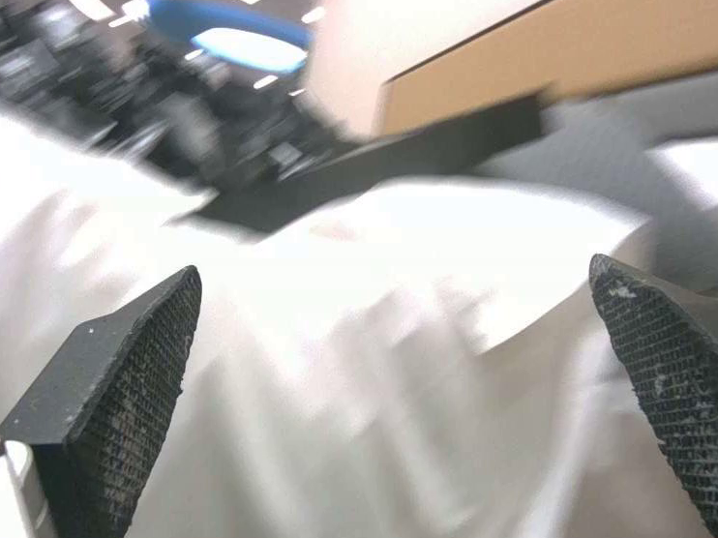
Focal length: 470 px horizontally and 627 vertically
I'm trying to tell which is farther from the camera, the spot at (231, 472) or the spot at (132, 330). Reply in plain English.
The spot at (231, 472) lies farther out.

